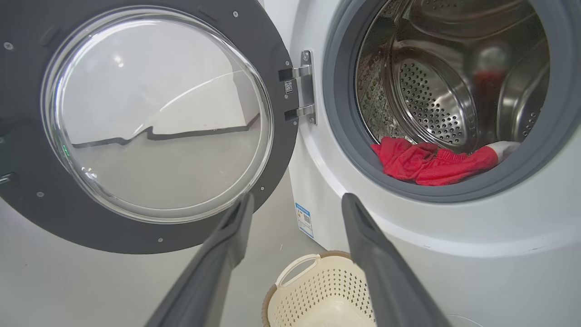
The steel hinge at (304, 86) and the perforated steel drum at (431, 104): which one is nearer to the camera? steel hinge
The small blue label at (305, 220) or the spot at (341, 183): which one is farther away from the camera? small blue label at (305, 220)
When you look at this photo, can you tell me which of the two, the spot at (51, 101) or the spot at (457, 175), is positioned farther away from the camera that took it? spot at (457, 175)
